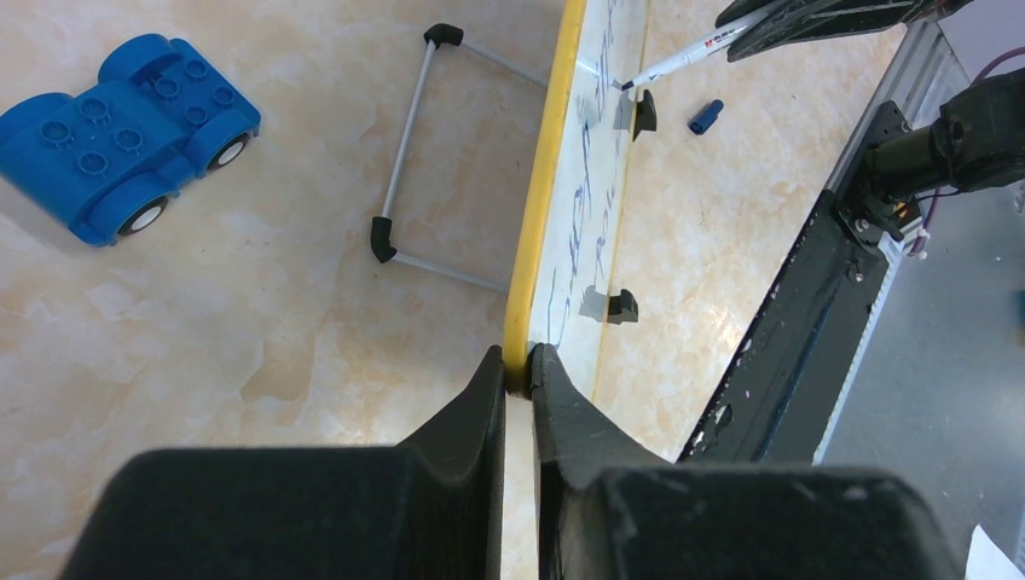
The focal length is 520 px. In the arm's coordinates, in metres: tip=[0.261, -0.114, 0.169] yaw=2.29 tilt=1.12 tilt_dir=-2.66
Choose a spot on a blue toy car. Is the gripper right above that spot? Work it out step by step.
Blue toy car: at (104, 150)
Spot straight below the gripper: (395, 373)
Error right in the image ~ -0.132 m
Error up in the image ~ 0.084 m
Image right, in the arm's axes = (cos(yaw), sin(yaw)) = (cos(2.29), sin(2.29)) = (-0.659, 0.752)
Image up, in the arm's axes = (-sin(yaw), cos(yaw)) = (-0.752, -0.659)
Move = error right * image right + error up * image up = -0.132 * (-0.659, 0.752) + 0.084 * (-0.752, -0.659) = (0.024, -0.155) m
Target = tip + move = (0.261, -0.114) + (0.024, -0.155) = (0.285, -0.269) m
Length of the move = sqrt(0.024**2 + (-0.155)**2) = 0.157 m
Lined up (within 0.02 m)? 0.157 >= 0.02, so no
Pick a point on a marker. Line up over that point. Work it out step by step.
Marker: at (721, 39)
Spot straight below the gripper: (395, 373)
Error right in the image ~ 0.124 m
Error up in the image ~ 0.163 m
Image right, in the arm's axes = (cos(yaw), sin(yaw)) = (cos(2.29), sin(2.29)) = (-0.659, 0.752)
Image up, in the arm's axes = (-sin(yaw), cos(yaw)) = (-0.752, -0.659)
Move = error right * image right + error up * image up = 0.124 * (-0.659, 0.752) + 0.163 * (-0.752, -0.659) = (-0.204, -0.014) m
Target = tip + move = (0.261, -0.114) + (-0.204, -0.014) = (0.057, -0.128) m
Length of the move = sqrt((-0.204)**2 + (-0.014)**2) = 0.204 m
Already lined up (within 0.02 m)? 0.204 >= 0.02, so no
